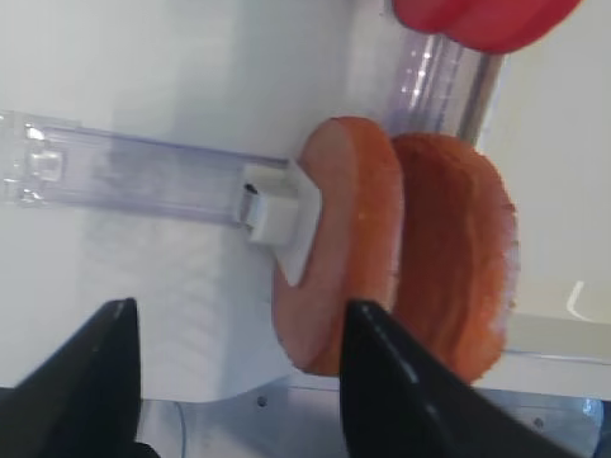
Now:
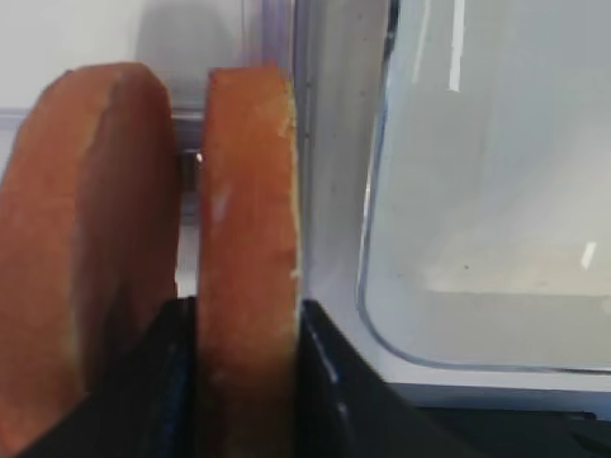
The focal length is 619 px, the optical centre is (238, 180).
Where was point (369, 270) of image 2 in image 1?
hidden
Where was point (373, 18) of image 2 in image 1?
[444, 120]
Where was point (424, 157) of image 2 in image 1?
hidden
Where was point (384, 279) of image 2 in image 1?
hidden
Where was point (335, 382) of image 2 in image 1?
on the gripper
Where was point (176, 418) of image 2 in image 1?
on the gripper
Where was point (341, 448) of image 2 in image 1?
on the gripper
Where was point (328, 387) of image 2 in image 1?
on the gripper
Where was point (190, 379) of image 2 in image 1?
on the gripper
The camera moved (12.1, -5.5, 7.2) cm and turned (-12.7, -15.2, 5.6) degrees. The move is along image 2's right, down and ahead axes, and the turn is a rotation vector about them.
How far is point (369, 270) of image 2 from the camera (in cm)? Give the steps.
Same point in image 1: hidden, so can't triangulate
Depth ≈ 20.4 cm
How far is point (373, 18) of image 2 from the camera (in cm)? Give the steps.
Same point in image 1: (444, 120)
Lens distortion: small
Corrected for the turn = (444, 120) rotated by (12.7, 15.2, -5.6) degrees = (652, -78)
Shift in x = 652 − 373 = 279 px
Pixels from centre = 652 − 238 = 414 px
Depth = (focal length × move right − pixels from centre × move ahead) / shift = (619 × 12.1 − 414 × 7.2) / 279 = (7489.9 − 2980.8) / 279 = 4509.1 / 279 = 16.2 cm
